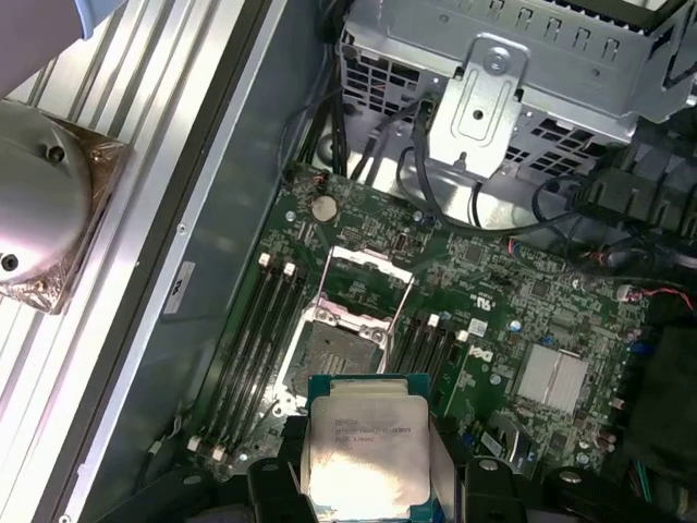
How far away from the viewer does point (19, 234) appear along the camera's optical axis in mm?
317

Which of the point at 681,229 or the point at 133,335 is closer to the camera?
the point at 133,335

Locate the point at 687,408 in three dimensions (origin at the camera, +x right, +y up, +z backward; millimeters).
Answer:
(212, -88, -266)

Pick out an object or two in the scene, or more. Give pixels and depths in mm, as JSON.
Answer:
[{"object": "cpu", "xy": [365, 458], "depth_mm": 154}]

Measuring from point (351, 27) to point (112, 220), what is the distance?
0.25m

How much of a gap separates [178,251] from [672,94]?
0.26 metres

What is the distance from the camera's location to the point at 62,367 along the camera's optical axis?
0.36 meters

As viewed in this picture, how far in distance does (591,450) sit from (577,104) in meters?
0.25

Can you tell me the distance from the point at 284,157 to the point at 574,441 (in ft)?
1.02

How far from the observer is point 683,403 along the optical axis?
26.9 centimetres

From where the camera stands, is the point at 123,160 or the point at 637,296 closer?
the point at 637,296

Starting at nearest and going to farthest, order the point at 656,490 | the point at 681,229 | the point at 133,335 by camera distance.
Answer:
the point at 133,335, the point at 681,229, the point at 656,490

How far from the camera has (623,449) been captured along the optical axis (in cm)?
30.9

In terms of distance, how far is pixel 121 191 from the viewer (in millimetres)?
374

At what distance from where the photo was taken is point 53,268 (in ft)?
1.18

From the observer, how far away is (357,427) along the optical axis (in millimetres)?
154

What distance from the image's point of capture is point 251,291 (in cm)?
34.0

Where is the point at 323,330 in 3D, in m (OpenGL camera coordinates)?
(-0.017, -0.050, -0.335)
